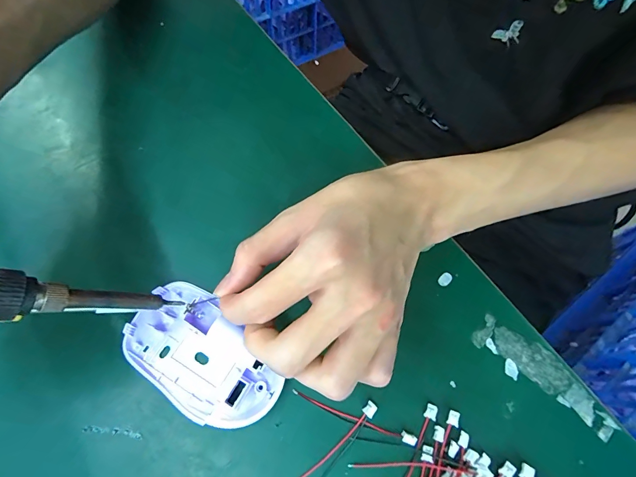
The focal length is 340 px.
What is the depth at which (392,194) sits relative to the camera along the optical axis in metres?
0.18

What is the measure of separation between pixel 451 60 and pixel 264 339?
0.804 ft

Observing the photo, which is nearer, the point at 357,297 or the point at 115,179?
the point at 357,297

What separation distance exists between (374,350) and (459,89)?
0.22 meters

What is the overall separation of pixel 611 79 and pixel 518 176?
0.286 ft

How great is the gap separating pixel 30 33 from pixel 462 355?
0.33 m

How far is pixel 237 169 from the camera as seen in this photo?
0.864ft

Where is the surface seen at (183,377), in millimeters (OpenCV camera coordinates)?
(-77, 80, 192)

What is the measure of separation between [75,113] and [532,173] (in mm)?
354

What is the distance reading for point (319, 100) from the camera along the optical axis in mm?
289

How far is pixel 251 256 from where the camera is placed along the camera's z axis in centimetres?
18.5

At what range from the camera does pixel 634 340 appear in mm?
363

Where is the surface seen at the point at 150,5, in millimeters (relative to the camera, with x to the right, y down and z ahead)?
(-164, -228, 328)

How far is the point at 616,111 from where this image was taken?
0.723 feet

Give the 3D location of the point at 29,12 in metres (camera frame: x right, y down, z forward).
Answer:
(-0.175, -0.137, 0.204)

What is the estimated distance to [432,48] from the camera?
10.26 inches

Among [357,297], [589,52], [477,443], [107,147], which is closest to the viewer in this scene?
[357,297]

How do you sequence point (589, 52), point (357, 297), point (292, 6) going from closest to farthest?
point (357, 297)
point (589, 52)
point (292, 6)

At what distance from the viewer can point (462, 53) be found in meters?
0.25

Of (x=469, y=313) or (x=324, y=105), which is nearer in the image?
(x=469, y=313)

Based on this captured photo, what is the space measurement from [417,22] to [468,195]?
14.7 centimetres

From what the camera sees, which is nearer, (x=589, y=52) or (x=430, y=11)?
(x=589, y=52)

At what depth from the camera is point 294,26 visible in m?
0.67
